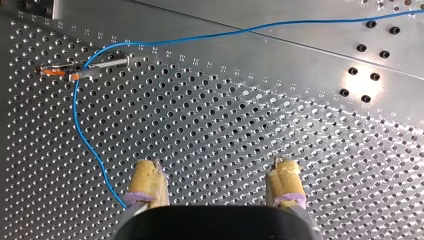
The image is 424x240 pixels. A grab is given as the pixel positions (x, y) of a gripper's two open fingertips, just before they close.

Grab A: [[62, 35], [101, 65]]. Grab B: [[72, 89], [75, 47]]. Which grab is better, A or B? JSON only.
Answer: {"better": "B", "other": "slips"}

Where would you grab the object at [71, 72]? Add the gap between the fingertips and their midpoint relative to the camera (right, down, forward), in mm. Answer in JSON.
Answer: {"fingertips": [[71, 83], [73, 54]], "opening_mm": 30, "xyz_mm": [-142, -60, 306]}

